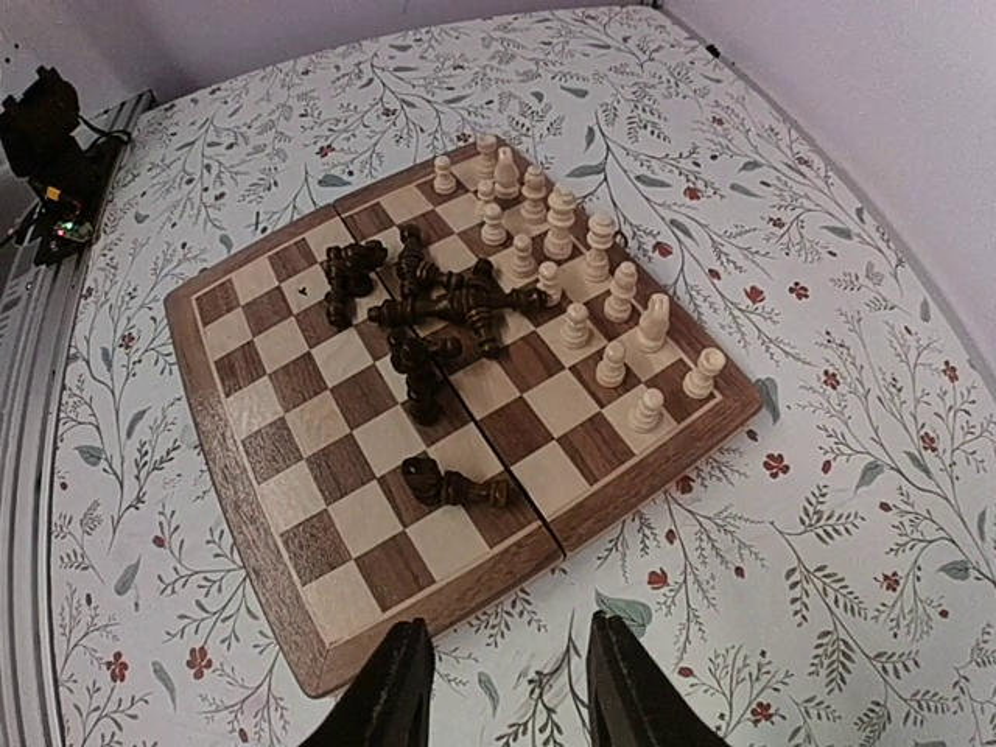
Input: Quick sanity check: is the board at (305,428) closer than 40 cm to the end effector tips?
Output: yes
